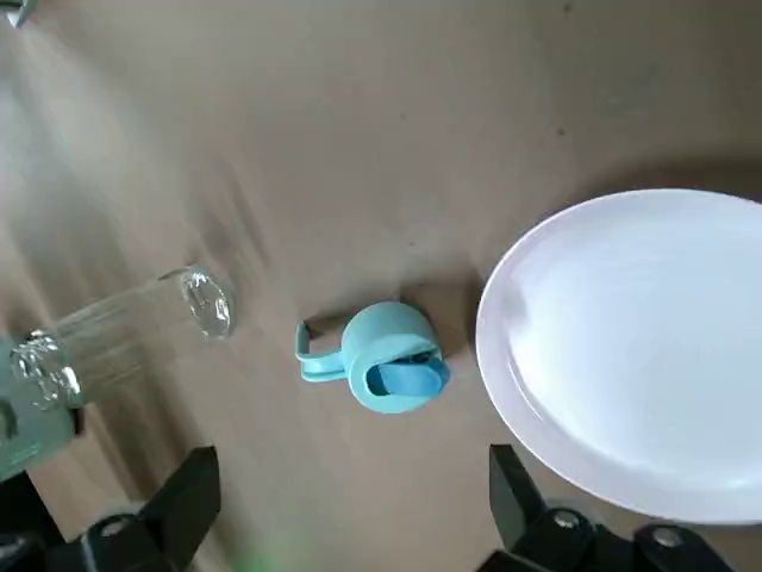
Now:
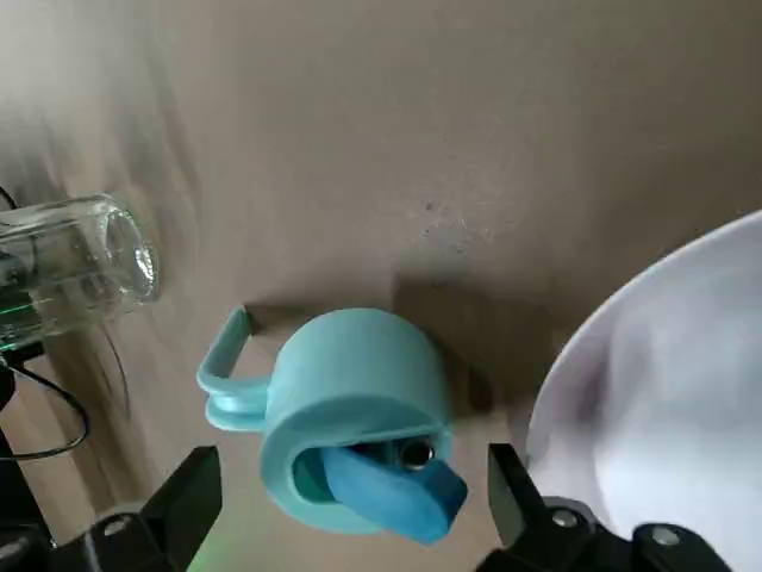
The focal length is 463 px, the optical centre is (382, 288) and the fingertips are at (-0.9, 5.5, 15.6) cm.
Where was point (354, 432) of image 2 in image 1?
[392, 355]
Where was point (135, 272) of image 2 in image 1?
[213, 317]
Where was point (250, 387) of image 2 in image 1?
[329, 354]
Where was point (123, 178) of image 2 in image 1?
[200, 254]
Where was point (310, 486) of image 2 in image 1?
[376, 389]
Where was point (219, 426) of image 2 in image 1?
[314, 380]
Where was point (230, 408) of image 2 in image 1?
[319, 370]
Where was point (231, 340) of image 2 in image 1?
[303, 341]
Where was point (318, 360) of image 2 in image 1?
[366, 328]
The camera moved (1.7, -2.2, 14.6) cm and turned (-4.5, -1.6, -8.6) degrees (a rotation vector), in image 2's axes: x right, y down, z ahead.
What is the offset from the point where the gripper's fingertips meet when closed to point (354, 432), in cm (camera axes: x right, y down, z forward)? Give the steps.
Same point in image 1: (392, 355)
Lens distortion: small
Corrected for the turn = (392, 355) rotated by (4.5, 1.6, 8.6) degrees = (397, 320)
Disparity in y = 320 - 432 = -112 px
Pixels from centre = 320 - 288 = 32 px
Depth = (focal length × move down - pixels from centre × move ahead) / disparity = (463 × (-2.2) - 32 × 14.6) / (-112) = (-1018.6 - 467.2) / (-112) = -1485.8 / (-112) = 13.3 cm
Right of the camera = (x - centre x) × depth / focal length = (354 - 382) × 13.3 / 463 = -0.8 cm
Down from the camera = (y - centre y) × depth / focal length = (432 - 288) × 13.3 / 463 = 4.1 cm
From the fingertips = (right, down, depth) - fingertips = (-0.8, 4.1, 13.3) - (-0.9, 5.5, 15.6) = (0.1, -1.4, -2.3) cm
Between the fingers? maybe
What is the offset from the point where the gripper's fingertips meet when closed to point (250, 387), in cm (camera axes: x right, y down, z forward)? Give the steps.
Same point in image 1: (329, 354)
Lens distortion: small
Corrected for the turn = (329, 354) rotated by (4.5, 1.6, 8.6) degrees = (336, 310)
Disparity in x = 336 - 250 = 86 px
Pixels from centre = 336 - 382 = -46 px
Depth = (focal length × move right - pixels from centre × move ahead) / disparity = (463 × 1.7 - (-46) × 14.6) / 86 = (787.1 - (-671.6)) / 86 = 1458.7 / 86 = 17.0 cm
Right of the camera = (x - centre x) × depth / focal length = (250 - 382) × 17.0 / 463 = -4.8 cm
Down from the camera = (y - centre y) × depth / focal length = (387 - 288) × 17.0 / 463 = 3.6 cm
From the fingertips = (right, down, depth) - fingertips = (-4.8, 3.6, 17.0) - (-0.9, 5.5, 15.6) = (-3.9, -1.9, 1.4) cm
Between the fingers? no
